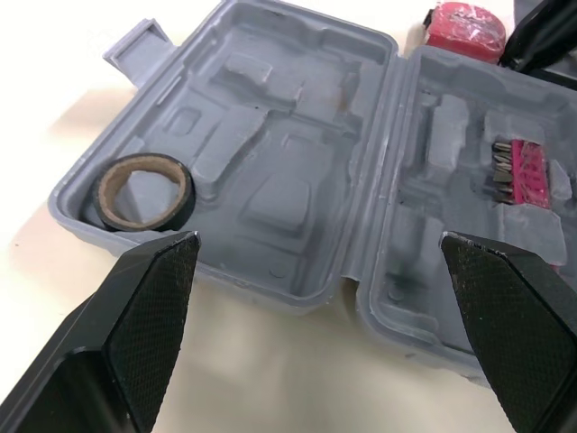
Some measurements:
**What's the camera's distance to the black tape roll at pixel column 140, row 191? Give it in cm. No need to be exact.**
16

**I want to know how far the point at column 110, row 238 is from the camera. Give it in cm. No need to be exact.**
14

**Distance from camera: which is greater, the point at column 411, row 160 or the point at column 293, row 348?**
point at column 411, row 160

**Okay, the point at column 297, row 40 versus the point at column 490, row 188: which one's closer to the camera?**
point at column 490, row 188

